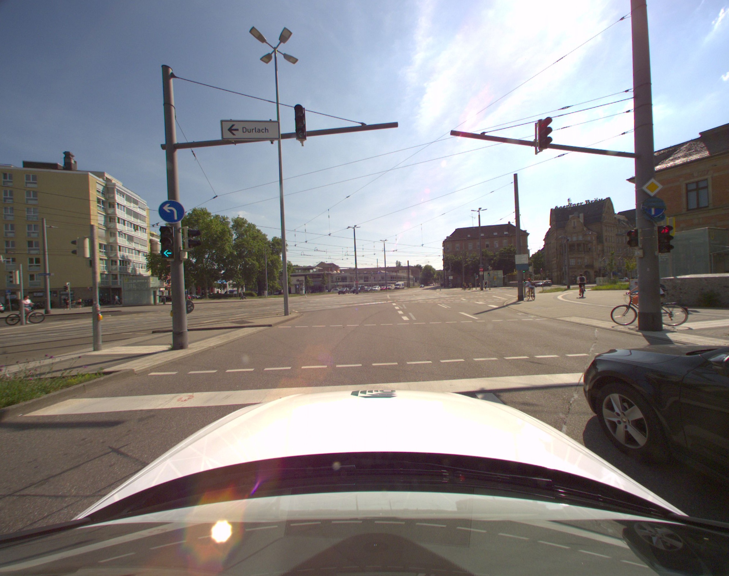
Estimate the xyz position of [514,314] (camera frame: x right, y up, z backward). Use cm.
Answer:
(766, -143, -1438)

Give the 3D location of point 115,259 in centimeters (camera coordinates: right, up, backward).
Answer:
(-4811, 508, -5167)

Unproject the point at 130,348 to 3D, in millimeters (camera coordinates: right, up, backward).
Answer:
(-6668, -1722, -7620)

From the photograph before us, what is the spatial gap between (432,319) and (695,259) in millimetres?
19067

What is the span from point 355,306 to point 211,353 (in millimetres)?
14822

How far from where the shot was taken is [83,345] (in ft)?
28.5

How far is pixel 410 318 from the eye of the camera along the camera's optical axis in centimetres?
1332

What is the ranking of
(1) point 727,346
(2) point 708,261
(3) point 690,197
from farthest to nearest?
(3) point 690,197 → (2) point 708,261 → (1) point 727,346

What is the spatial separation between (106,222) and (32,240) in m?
9.82

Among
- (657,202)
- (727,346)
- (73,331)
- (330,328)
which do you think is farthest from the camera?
(657,202)

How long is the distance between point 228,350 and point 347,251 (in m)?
31.7

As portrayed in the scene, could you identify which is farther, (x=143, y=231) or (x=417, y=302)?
(x=143, y=231)

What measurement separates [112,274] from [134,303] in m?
19.8

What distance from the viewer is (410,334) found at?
28.9ft

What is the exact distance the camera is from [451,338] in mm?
7948

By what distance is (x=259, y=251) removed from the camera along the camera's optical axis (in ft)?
220

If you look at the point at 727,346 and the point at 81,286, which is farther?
the point at 81,286

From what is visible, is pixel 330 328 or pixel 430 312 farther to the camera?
pixel 430 312

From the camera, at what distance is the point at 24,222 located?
44550 mm

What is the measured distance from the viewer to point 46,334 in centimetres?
1141

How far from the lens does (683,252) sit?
59.4ft

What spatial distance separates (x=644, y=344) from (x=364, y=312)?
14110mm

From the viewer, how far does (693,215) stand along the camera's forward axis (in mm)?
23597
